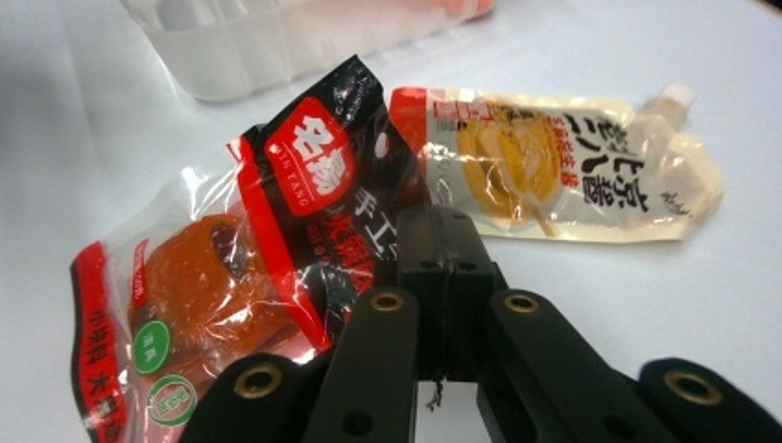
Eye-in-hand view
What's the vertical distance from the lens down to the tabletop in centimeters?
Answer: 16.4
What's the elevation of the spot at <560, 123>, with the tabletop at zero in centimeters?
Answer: 1.5
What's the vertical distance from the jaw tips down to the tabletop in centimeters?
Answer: 6.4
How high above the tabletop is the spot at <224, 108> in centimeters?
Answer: 0.0
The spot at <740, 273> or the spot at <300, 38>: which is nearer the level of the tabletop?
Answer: spot at <740, 273>
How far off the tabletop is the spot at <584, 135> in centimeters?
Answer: 1.6
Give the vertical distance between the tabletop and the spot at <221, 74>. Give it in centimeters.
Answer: 2.2
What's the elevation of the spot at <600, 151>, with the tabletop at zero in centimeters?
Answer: 1.6
